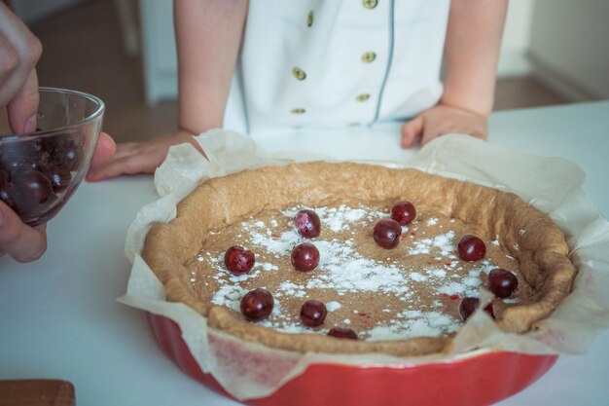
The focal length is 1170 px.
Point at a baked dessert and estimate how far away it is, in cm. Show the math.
Pixel: (358, 256)
Edge pixels: (142, 253), (574, 268)
Size in the image = √((574 − 142)² + (268 − 253)²) = 432 px
Real size ≈ 26.3 cm
Depth = focal length × real size / size in the image = 1170 × 26.3 / 432 = 71.2 cm
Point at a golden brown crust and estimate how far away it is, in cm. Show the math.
Pixel: (364, 189)
Edge pixels: (151, 233), (565, 247)
Size in the image = √((565 − 151)² + (247 − 233)²) = 414 px
Real size ≈ 26.7 cm
Depth = focal length × real size / size in the image = 1170 × 26.7 / 414 = 75.5 cm
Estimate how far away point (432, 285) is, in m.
0.686
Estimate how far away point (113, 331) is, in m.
0.675
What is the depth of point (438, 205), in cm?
78.9
